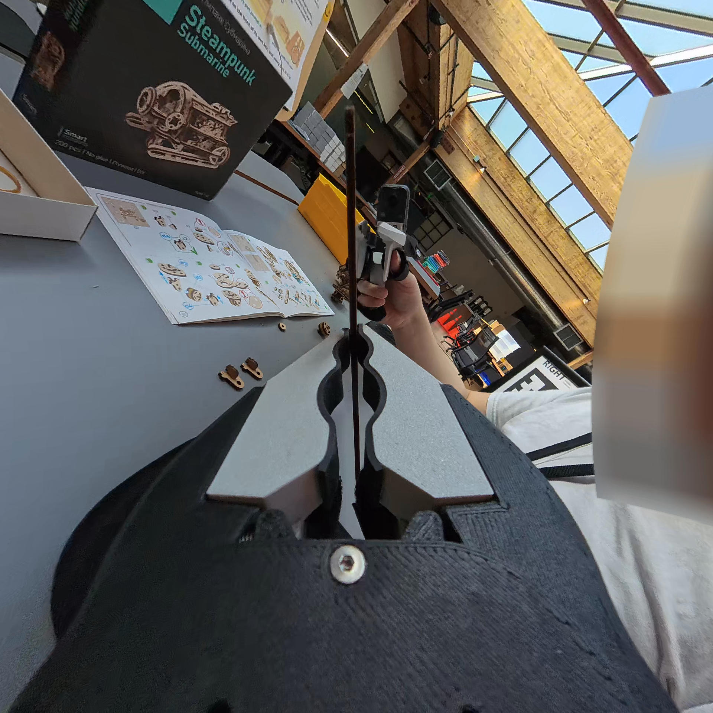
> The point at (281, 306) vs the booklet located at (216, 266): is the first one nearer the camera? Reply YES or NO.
NO
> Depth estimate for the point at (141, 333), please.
0.203 meters
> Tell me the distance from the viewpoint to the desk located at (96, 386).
0.162 meters
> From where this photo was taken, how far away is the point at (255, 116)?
0.340 meters
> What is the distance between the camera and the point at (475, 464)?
0.071 meters
